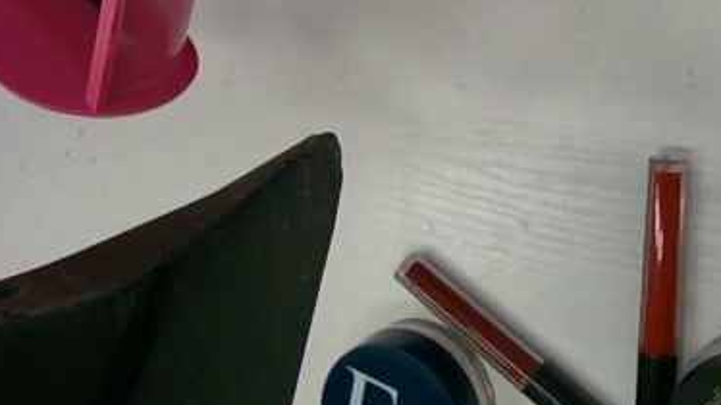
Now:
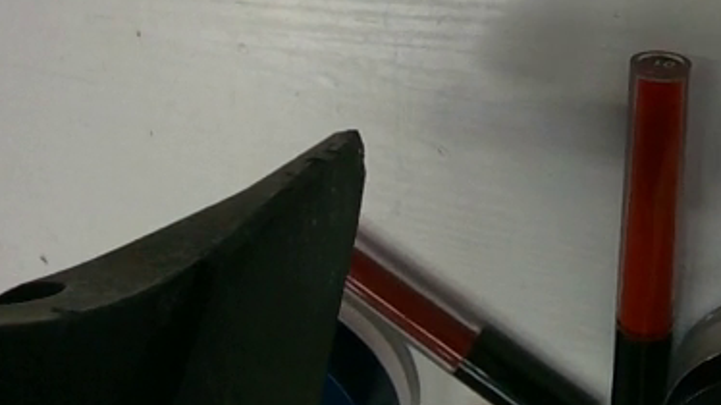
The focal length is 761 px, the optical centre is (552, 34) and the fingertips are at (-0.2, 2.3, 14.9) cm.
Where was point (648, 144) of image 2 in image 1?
[661, 214]
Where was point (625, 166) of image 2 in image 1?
[646, 231]
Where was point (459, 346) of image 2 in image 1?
[527, 370]
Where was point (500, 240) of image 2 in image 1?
[561, 292]
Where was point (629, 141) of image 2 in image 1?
[648, 213]
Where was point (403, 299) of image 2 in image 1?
[489, 335]
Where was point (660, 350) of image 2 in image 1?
[668, 366]
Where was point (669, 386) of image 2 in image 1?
[674, 392]
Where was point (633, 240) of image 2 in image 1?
[649, 283]
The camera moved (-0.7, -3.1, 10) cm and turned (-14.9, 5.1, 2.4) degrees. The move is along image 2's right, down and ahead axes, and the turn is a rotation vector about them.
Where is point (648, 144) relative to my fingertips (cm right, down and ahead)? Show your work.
Same point in image 1: (661, 214)
Lens distortion: small
Without the rotation = (661, 214) rotated by (14.9, -5.1, -2.4) degrees = (593, 9)
Shift in y = 9 - 144 = -135 px
Pixels from centre = 9 - 34 = -25 px
Depth = (focal length × move down - pixels from centre × move ahead) / shift = (761 × (-3.1) - (-25) × 10) / (-135) = (-2359.1 - (-250)) / (-135) = -2109.1 / (-135) = 15.6 cm
Right of the camera = (x - centre x) × depth / focal length = (648 - 552) × 15.6 / 761 = 2.0 cm
Down from the camera = (y - centre y) × depth / focal length = (144 - 34) × 15.6 / 761 = 2.3 cm
Offset = (right, down, depth) - fingertips = (2.0, 2.3, 15.6) - (-0.2, 2.3, 14.9) = (2.2, 0.0, 0.7) cm
Would closing now pinch that exact spot? maybe
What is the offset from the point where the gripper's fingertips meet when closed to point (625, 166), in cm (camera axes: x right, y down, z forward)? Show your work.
Same point in image 1: (646, 231)
Lens distortion: small
Without the rotation = (646, 231) rotated by (14.9, -5.1, -2.4) degrees = (579, 26)
Shift in y = 26 - 166 = -140 px
Pixels from centre = 26 - 34 = -8 px
Depth = (focal length × move down - pixels from centre × move ahead) / shift = (761 × (-3.1) - (-8) × 10) / (-140) = (-2359.1 - (-80)) / (-140) = -2279.1 / (-140) = 16.3 cm
Right of the camera = (x - centre x) × depth / focal length = (625 - 552) × 16.3 / 761 = 1.6 cm
Down from the camera = (y - centre y) × depth / focal length = (166 - 34) × 16.3 / 761 = 2.8 cm
Offset = (right, down, depth) - fingertips = (1.6, 2.8, 16.3) - (-0.2, 2.3, 14.9) = (1.8, 0.5, 1.4) cm
Would closing now pinch that exact spot? maybe
